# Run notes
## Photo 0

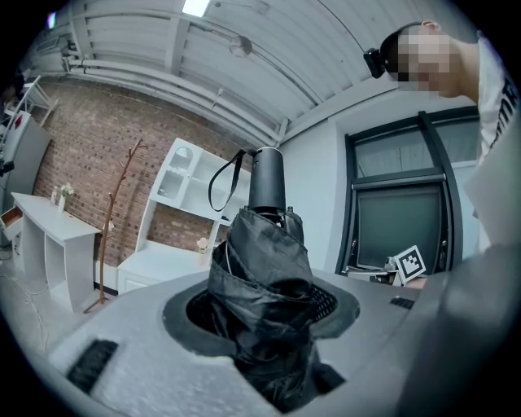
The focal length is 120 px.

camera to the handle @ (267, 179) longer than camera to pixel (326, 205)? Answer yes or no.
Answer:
No.
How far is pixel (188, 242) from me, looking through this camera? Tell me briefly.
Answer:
Approximately 51.7 inches.
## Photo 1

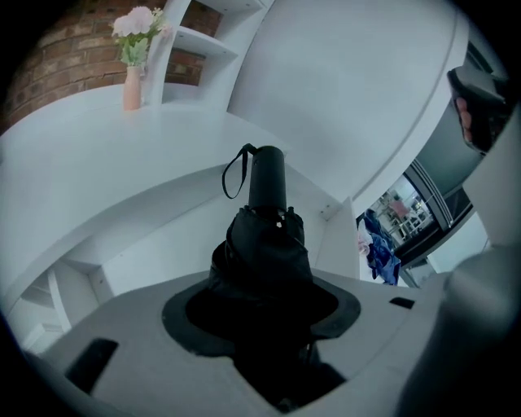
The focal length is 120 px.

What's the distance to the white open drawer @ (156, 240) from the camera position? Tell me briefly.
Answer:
Depth: 6.5 inches.
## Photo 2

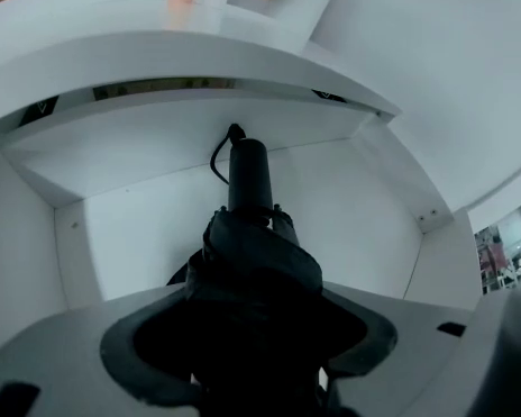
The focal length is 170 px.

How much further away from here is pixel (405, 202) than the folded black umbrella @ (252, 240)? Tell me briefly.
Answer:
Something like 9.6 inches.
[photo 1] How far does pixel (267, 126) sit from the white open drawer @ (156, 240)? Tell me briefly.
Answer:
Around 31.8 inches.
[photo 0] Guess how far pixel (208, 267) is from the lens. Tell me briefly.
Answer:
It's about 44.4 inches away.
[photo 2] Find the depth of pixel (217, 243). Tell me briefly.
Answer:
Roughly 3.9 inches.
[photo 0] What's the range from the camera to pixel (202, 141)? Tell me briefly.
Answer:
Roughly 55.9 inches from the viewpoint.
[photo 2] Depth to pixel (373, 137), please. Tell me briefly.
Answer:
I'd say 12.9 inches.
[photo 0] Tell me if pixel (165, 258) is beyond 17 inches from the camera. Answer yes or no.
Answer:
Yes.
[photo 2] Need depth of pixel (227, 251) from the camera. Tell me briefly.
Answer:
Around 3.8 inches.
